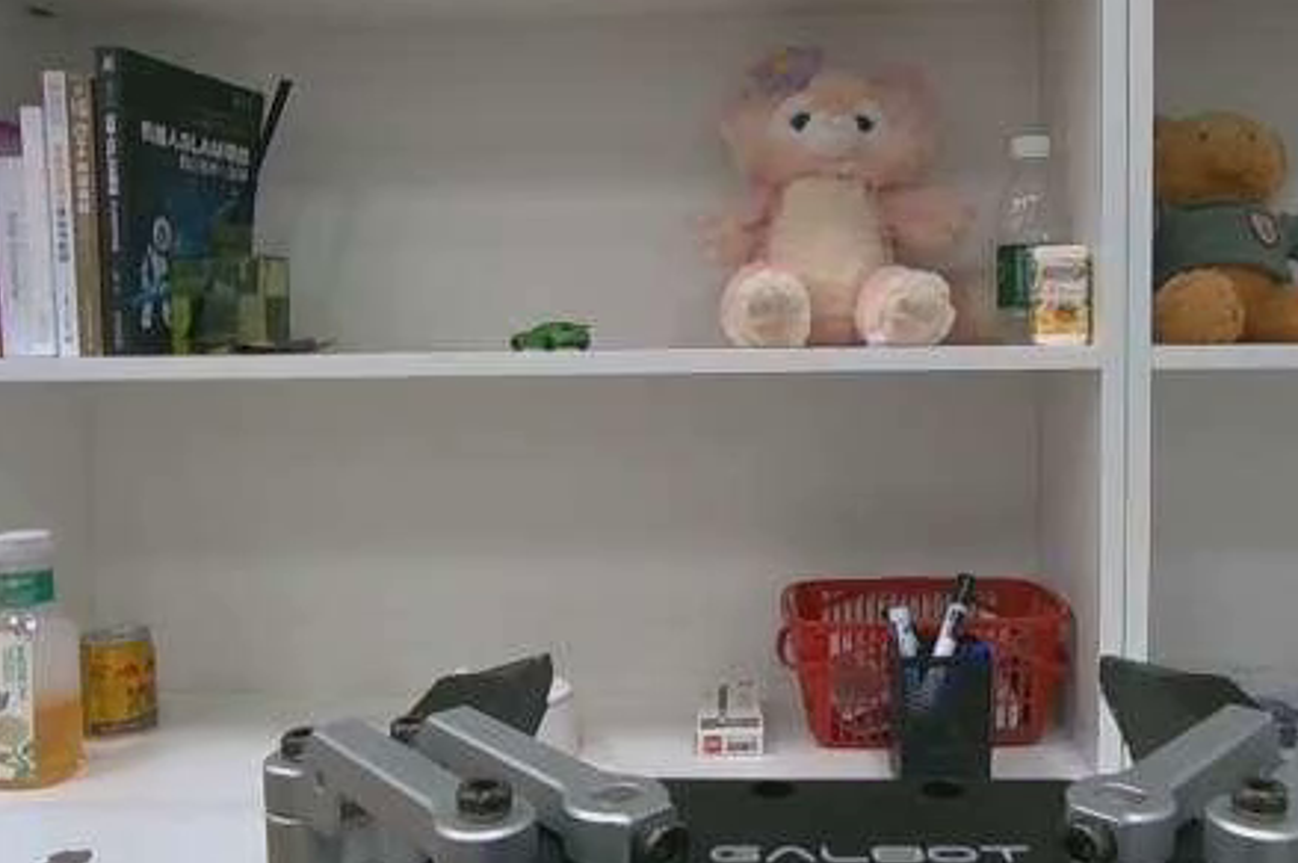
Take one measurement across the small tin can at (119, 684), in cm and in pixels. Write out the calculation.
Real size ≈ 9.3 cm
Edges: (117, 631), (122, 734)
Size in the image = sqrt((122 - 117)^2 + (734 - 631)^2) = 103 px
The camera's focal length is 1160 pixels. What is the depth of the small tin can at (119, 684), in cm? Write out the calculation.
Distance = focal length * real size / size in the image = 1160 * 9.3 / 103 = 104.7 cm
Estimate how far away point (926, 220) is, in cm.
101.7
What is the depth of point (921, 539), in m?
1.16
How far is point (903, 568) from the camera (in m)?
1.16
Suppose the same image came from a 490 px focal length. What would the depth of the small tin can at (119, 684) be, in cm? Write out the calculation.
Distance = focal length * real size / size in the image = 490 * 9.3 / 103 = 44.2 cm
